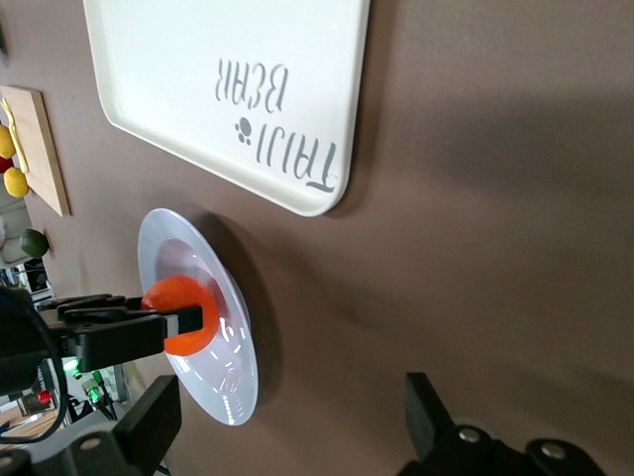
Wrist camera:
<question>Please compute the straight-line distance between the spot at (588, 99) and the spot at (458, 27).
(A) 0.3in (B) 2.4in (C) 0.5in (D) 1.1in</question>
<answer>(B)</answer>
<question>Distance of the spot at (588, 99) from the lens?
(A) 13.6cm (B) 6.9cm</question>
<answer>(A)</answer>
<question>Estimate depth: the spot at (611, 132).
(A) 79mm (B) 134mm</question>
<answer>(B)</answer>
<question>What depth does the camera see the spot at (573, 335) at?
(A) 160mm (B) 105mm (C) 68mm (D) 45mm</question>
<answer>(A)</answer>
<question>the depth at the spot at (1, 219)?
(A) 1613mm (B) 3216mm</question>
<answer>(A)</answer>
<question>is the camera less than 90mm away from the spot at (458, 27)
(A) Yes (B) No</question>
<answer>(B)</answer>
